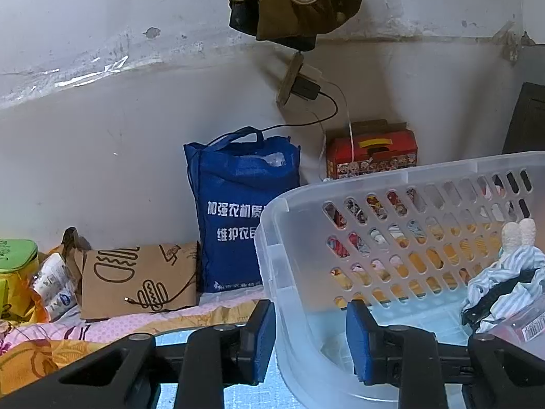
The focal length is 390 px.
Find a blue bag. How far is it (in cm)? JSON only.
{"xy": [237, 213], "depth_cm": 86.7}
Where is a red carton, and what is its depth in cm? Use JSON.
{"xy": [372, 152], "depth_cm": 105.5}
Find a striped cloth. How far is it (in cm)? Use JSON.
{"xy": [507, 275], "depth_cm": 27.8}
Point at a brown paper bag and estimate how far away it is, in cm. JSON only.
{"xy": [139, 275], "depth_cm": 90.4}
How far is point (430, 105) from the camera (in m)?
1.11
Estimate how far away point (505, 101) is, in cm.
120.9
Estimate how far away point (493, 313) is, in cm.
26.0
